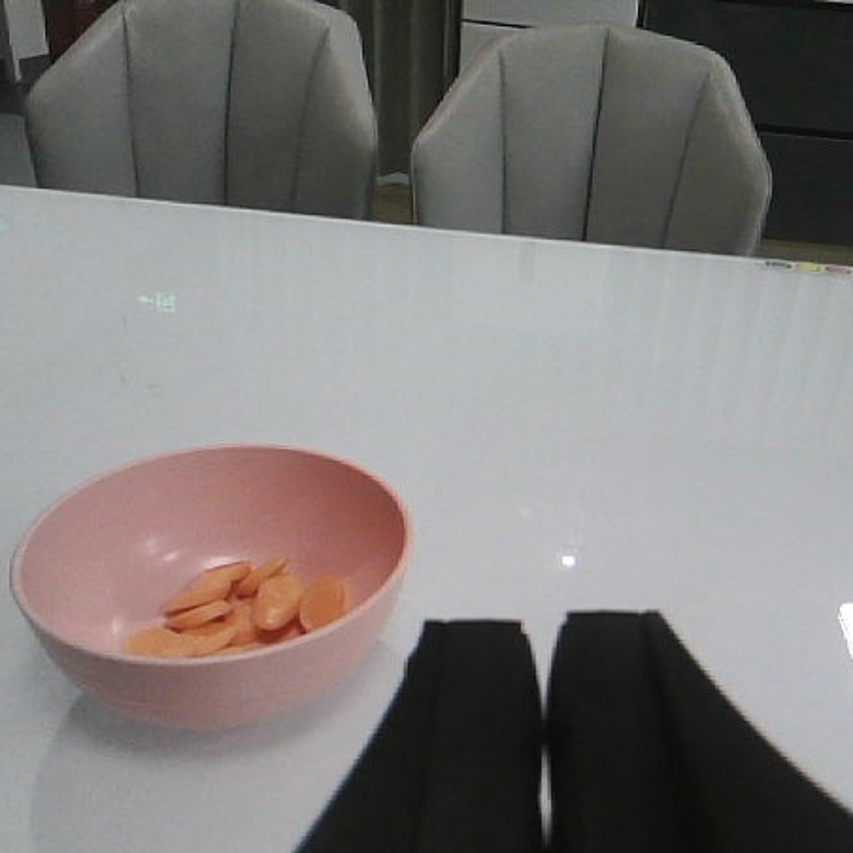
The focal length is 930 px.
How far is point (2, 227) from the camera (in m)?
0.804
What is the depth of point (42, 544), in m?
0.333
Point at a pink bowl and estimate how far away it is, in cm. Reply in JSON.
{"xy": [121, 542], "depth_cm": 37.0}
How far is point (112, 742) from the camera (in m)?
0.324
